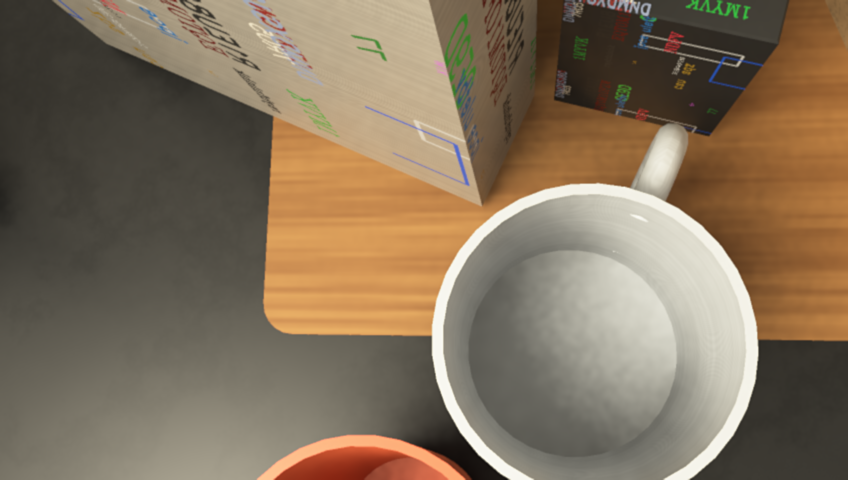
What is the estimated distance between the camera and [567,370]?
31.3 cm

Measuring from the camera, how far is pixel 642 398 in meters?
0.307

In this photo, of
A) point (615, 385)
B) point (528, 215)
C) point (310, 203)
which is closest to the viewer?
point (528, 215)

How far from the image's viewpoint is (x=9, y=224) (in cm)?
36.1

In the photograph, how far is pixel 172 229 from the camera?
1.149 ft

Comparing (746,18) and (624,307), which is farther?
(624,307)

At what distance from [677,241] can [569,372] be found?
3.73 inches

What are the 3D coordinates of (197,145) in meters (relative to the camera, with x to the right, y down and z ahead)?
(-0.103, -0.043, 0.356)

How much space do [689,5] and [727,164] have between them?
102mm

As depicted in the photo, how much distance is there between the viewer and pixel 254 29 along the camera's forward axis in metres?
0.227

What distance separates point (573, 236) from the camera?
0.950 feet

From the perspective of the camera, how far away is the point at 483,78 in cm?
22.7

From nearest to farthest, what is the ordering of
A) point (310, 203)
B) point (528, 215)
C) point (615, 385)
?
1. point (528, 215)
2. point (615, 385)
3. point (310, 203)

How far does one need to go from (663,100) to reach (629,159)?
3.4 centimetres

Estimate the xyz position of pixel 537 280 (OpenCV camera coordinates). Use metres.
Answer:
(0.046, 0.017, 0.320)

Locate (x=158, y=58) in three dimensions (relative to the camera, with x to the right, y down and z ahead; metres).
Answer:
(-0.116, -0.079, 0.344)

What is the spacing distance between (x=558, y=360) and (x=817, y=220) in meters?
0.118

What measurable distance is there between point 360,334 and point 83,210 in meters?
0.141

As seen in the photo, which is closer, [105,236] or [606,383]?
[606,383]

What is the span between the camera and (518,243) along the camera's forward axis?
275 mm

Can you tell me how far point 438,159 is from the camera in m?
0.282

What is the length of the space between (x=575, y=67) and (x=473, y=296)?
0.094 m
